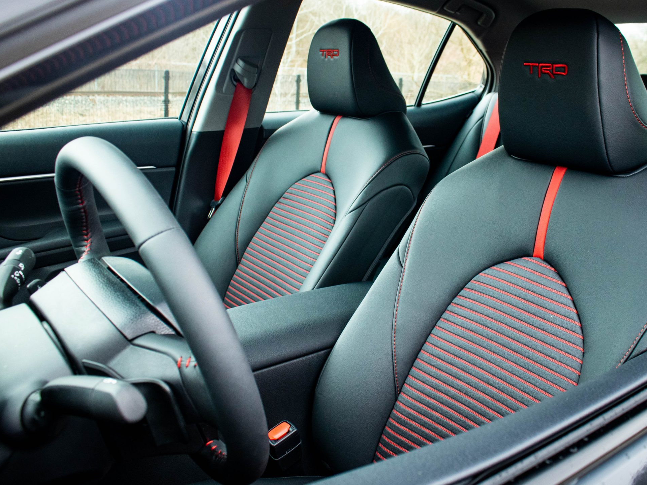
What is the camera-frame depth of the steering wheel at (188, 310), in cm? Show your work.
Opposite edges: (68, 142), (264, 469)
Physical size across the line of sight ≈ 40.0 cm
Size in pixels = sqrt((264 - 68)^2 + (469 - 142)^2) = 381 px
Focal length ≈ 580 px
Distance = focal length * physical size / size in pixels = 580 * 40.0 / 381 = 60.9 cm
